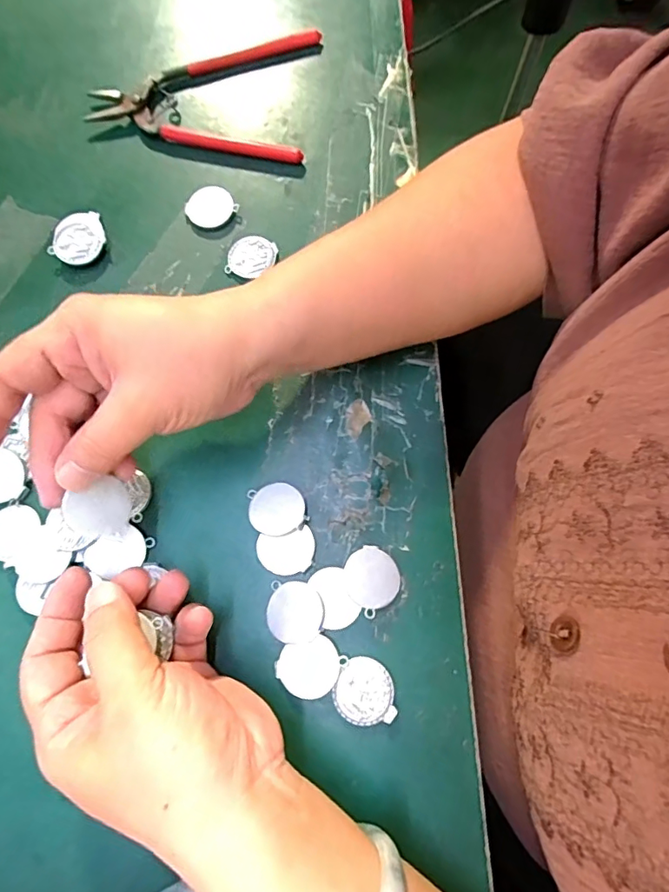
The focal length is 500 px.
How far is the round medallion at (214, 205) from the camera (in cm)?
32.0
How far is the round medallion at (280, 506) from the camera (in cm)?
26.5
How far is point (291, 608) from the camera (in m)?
0.247
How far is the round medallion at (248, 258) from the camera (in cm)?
31.1
